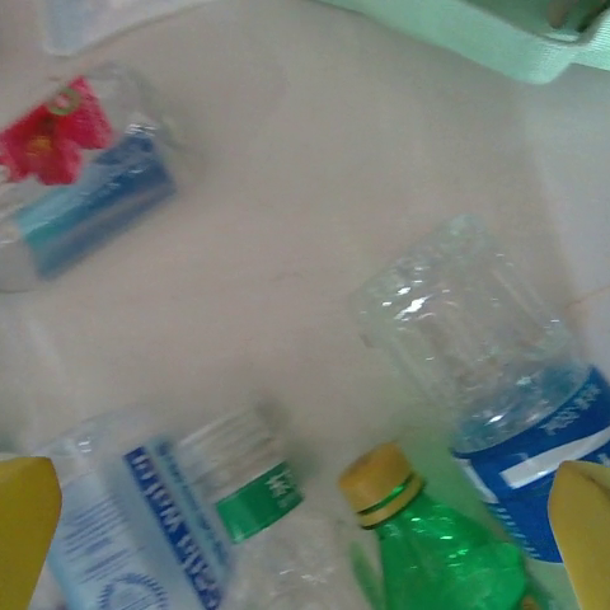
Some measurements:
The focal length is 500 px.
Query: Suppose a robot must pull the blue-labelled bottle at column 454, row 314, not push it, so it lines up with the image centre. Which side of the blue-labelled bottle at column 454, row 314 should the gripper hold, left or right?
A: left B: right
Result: A: left
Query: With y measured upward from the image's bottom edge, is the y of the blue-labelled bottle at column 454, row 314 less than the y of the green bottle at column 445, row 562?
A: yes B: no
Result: B: no
